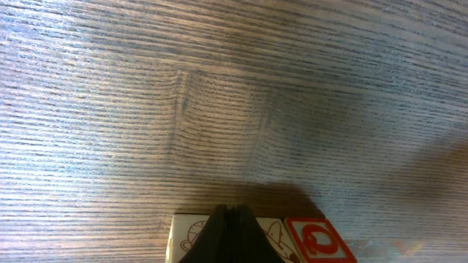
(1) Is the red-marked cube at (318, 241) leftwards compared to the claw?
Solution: No.
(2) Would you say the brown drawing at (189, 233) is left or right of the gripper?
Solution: Left.
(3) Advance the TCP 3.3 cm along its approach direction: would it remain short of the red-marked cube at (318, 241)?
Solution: No.
